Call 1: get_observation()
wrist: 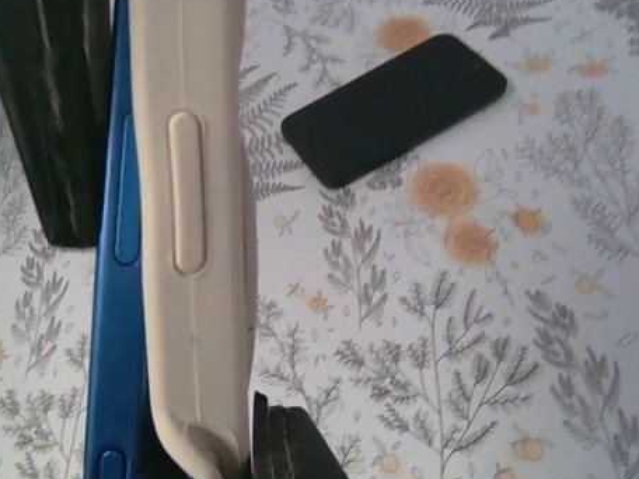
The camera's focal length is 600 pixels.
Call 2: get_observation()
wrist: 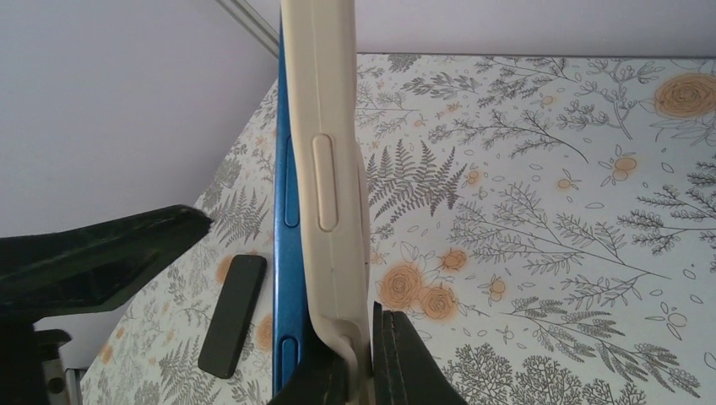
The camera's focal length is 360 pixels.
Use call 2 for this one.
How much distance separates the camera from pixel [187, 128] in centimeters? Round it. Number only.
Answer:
66
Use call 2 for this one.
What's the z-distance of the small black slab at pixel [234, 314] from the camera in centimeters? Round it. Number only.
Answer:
45
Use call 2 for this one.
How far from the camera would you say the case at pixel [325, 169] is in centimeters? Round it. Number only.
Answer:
7
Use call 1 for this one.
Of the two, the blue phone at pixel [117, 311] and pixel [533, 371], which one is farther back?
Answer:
pixel [533, 371]
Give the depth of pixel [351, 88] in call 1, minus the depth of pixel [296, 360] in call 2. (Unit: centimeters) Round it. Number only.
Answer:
36
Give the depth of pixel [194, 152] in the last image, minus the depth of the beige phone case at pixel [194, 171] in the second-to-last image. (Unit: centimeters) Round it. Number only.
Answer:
62
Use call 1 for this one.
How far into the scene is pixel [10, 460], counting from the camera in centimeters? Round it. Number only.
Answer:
32
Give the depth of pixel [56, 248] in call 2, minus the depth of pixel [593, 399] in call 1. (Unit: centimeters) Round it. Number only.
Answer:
-23
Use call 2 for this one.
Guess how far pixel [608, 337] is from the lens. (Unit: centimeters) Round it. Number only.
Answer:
23
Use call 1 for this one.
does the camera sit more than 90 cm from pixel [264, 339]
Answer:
No
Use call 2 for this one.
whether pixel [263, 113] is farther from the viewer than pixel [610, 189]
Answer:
Yes
